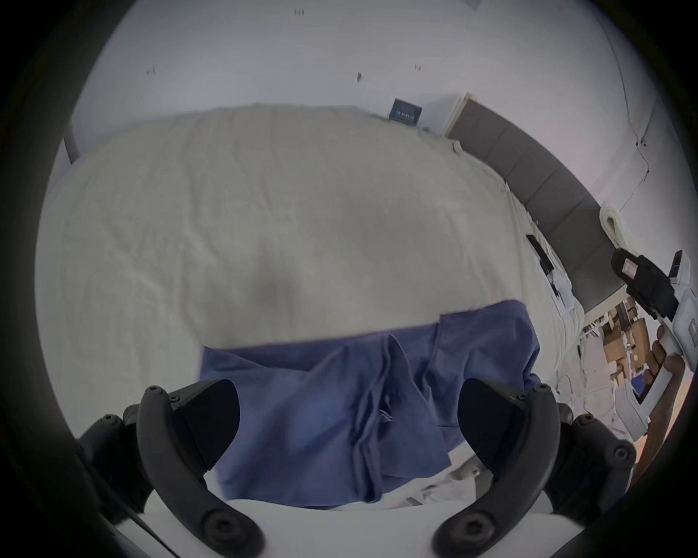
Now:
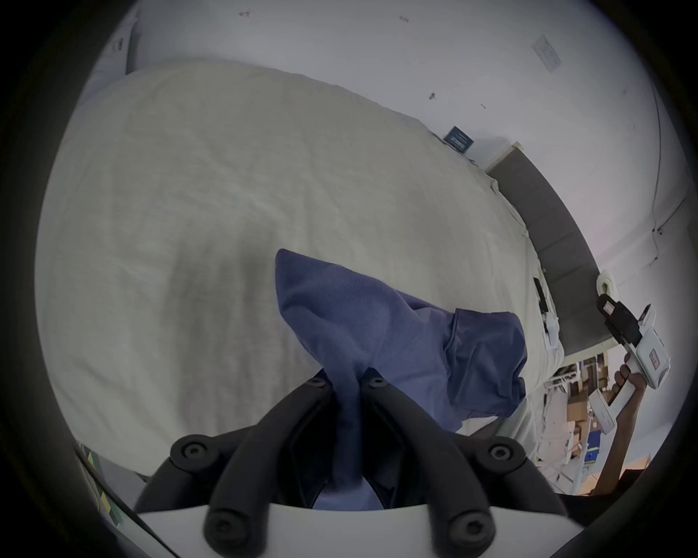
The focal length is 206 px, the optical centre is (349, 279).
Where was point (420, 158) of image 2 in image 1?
[345, 148]
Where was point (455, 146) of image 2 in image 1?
[403, 120]
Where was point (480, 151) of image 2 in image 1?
[433, 116]
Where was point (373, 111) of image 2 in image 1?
[292, 117]
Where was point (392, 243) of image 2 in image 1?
[286, 272]
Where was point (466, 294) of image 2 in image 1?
[416, 299]
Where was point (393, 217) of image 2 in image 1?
[289, 237]
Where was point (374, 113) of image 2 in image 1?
[293, 118]
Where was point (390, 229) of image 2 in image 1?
[283, 255]
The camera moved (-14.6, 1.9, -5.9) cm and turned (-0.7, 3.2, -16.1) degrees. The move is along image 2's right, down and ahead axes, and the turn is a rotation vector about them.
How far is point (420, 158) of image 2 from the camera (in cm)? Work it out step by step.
In image 1: (345, 148)
Lens distortion: too large to triangulate
Estimated depth ≈ 50.9 cm
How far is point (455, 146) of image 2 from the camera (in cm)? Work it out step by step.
In image 1: (403, 120)
Lens distortion: too large to triangulate
Estimated depth ≈ 96.4 cm
